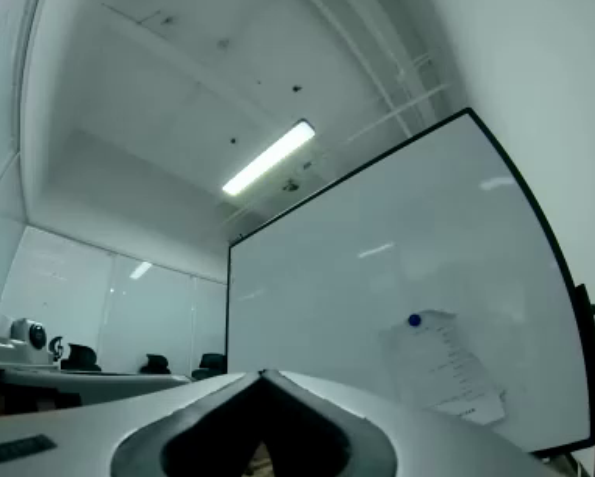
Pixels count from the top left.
Input: The spot at <168, 339> is how far from the camera? Roughly is fine.
Output: ~2.6 m
Input: Could you figure out which of the spot at <351, 279> and the spot at <415, 317> is farther away?
Output: The spot at <351, 279>
Input: Depth to the spot at <161, 64>, please. Roughly is fine.
Output: ~1.9 m
Input: Checking: how far is the spot at <72, 242> from my camera right now? Roughly is fine.
Output: ~2.1 m
Input: Quick one: depth of the spot at <323, 331>? Roughly is fine.
Output: ~0.7 m
Input: Say the depth of the spot at <240, 61>. Roughly is fine.
Output: ~2.0 m
Input: Using depth, how far is the spot at <240, 61> from the spot at <168, 339>? Roughly is fine.
Output: ~3.3 m
